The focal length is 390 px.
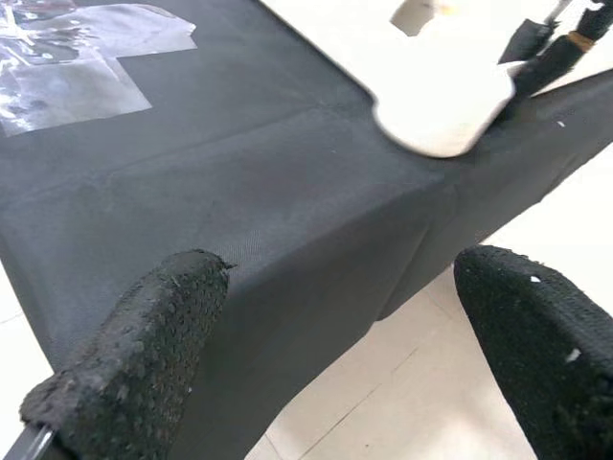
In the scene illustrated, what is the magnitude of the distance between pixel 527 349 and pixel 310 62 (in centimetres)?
28.1

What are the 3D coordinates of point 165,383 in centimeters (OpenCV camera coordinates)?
(-2.5, 2.6, 6.5)

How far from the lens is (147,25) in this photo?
287mm

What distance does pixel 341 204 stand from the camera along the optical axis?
8.62 inches

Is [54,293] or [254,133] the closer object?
[54,293]

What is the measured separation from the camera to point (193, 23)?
0.303 metres

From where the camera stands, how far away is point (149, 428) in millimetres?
62

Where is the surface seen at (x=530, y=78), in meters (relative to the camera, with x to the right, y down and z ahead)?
(0.152, -0.105, 0.268)

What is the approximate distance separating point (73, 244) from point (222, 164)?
0.084m

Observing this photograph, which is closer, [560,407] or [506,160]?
[560,407]

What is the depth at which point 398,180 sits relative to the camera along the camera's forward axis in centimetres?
24.3

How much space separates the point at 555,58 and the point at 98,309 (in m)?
0.299

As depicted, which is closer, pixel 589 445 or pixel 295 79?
pixel 589 445

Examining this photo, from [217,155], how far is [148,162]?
37 mm

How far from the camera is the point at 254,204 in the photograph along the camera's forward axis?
8.01 inches

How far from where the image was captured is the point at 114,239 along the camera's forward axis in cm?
17.1

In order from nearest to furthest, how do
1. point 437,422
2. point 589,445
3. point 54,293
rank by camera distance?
point 589,445 < point 54,293 < point 437,422

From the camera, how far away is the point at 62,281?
0.153 m

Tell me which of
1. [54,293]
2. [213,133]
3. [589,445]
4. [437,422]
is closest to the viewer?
[589,445]

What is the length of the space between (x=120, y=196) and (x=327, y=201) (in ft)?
0.346

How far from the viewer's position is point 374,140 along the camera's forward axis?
0.260 meters

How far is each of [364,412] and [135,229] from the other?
731 millimetres

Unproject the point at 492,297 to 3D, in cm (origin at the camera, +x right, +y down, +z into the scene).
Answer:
(3.9, 1.4, 8.3)
